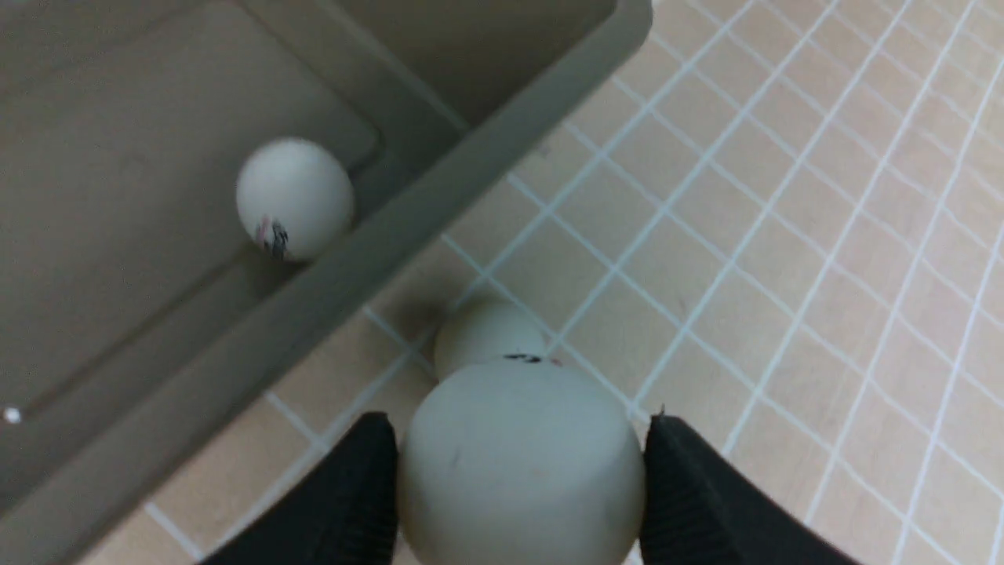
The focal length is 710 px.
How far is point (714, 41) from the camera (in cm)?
42.2
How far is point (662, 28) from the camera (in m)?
0.41
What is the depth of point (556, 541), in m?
0.10
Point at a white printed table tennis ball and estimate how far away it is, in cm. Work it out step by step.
Location: (294, 185)
Opposite edges: (249, 234), (337, 160)
Apparent span = √((337 − 249)² + (234 − 160)²) = 115 px
Real span ≈ 4.0 cm
Distance from the camera = focal length × real span / apparent span = 710 × 4.0 / 115 = 24.7 cm
